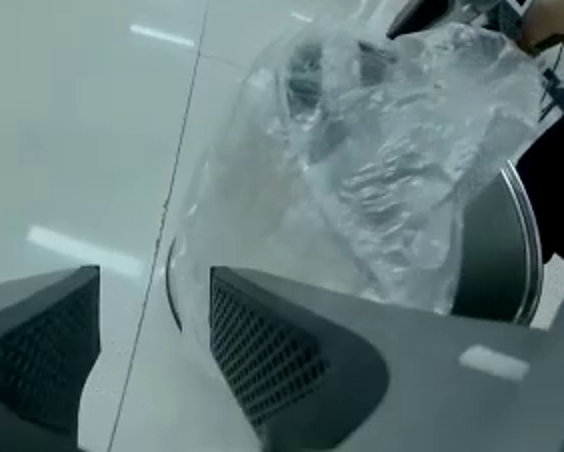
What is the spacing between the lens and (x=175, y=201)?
1.416 feet

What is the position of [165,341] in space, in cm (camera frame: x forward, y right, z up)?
(36.1, -13.0, -14.6)

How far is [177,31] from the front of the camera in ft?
1.945

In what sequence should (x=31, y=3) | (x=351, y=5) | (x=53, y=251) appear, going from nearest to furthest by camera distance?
(x=53, y=251), (x=31, y=3), (x=351, y=5)

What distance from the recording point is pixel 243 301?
0.305ft

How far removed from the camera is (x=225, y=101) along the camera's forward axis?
0.564m

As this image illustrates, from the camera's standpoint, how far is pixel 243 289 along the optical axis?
9.4cm

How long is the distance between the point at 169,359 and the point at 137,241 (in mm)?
155

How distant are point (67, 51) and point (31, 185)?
323 millimetres

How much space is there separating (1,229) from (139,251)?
19.0 cm

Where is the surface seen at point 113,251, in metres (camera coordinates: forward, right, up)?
(0.361, -0.211, -0.043)

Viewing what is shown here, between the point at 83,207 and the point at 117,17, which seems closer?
the point at 83,207

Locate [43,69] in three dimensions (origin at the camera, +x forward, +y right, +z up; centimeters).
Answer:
(37.9, -42.4, 27.3)

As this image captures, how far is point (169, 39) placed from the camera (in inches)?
22.34

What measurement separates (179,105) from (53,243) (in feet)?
1.094

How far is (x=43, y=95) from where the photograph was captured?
366 millimetres

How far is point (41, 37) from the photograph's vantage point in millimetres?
396

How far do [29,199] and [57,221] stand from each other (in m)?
0.054

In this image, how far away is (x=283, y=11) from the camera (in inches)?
34.42

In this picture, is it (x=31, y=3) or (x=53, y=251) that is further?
(x=31, y=3)

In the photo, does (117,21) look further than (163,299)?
Yes

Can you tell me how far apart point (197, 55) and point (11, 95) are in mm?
413

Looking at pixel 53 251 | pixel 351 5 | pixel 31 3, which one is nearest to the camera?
pixel 53 251
